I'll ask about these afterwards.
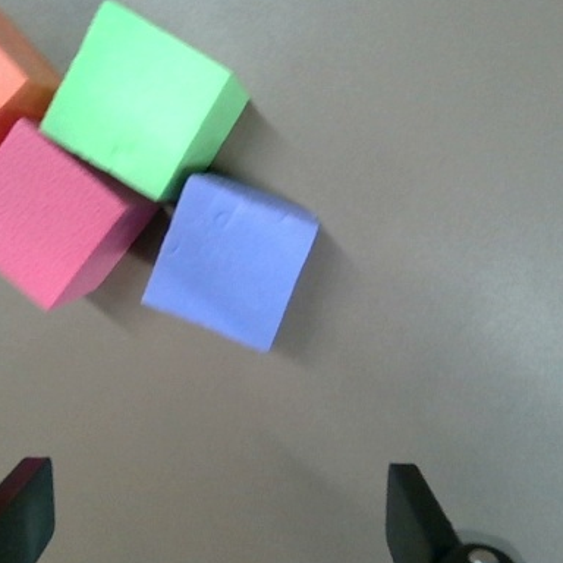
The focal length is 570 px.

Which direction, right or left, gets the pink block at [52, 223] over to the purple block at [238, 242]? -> right
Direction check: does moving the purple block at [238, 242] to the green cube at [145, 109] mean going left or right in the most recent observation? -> left
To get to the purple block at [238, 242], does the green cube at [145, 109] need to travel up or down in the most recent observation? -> down
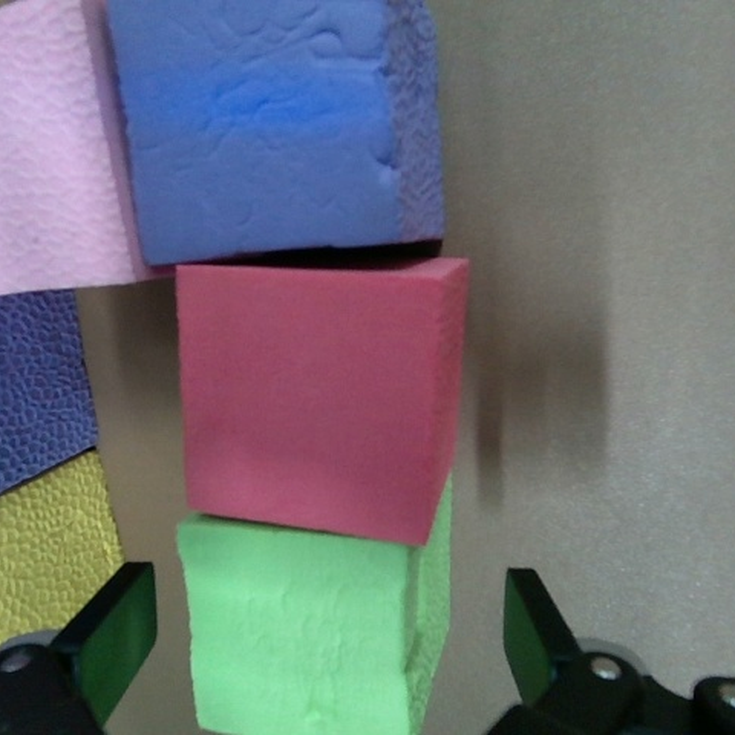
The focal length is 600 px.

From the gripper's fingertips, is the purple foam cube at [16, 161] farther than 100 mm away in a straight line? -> Yes.
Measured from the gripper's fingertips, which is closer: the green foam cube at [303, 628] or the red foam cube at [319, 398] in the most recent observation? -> green foam cube
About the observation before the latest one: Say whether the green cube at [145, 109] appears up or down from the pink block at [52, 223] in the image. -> up
